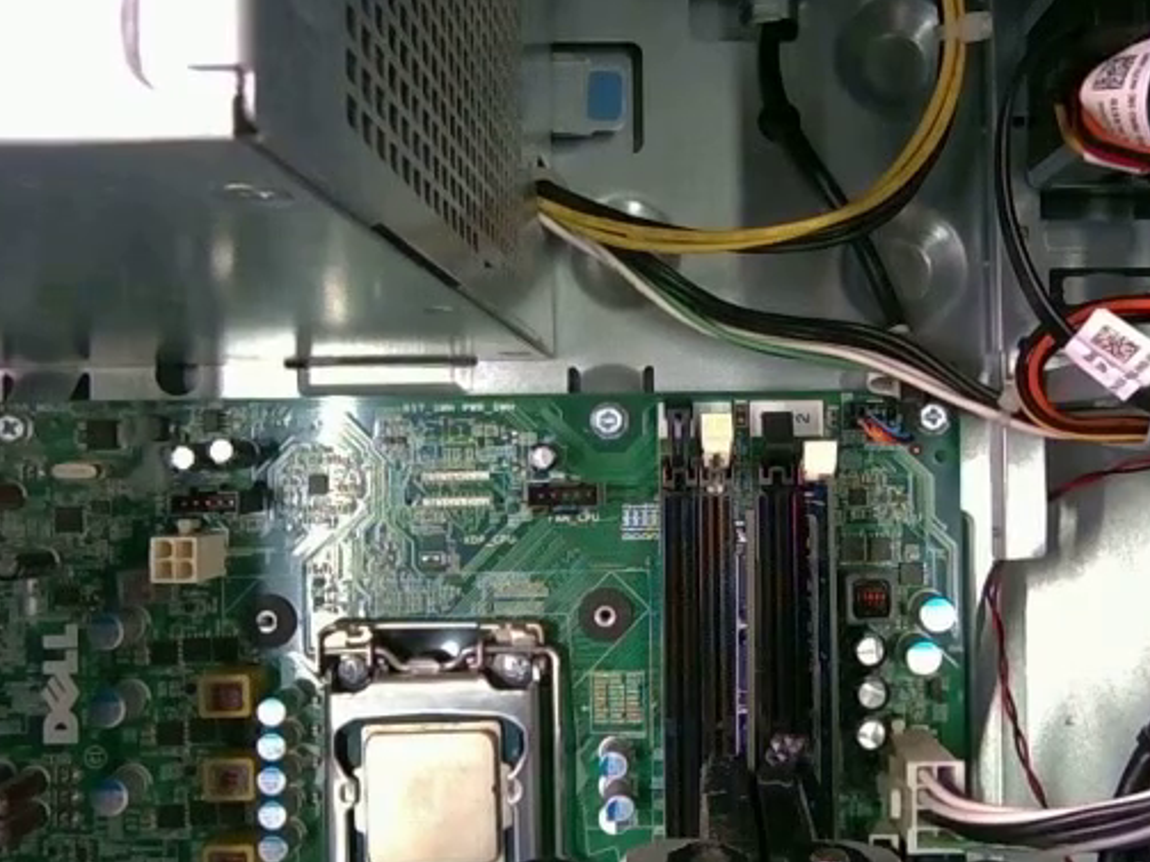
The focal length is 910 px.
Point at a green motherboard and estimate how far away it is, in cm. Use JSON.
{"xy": [321, 661], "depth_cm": 19.6}
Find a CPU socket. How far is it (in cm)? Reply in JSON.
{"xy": [442, 725], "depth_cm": 19.6}
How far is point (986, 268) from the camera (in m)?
0.213
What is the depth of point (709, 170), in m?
0.214
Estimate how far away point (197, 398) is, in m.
0.201
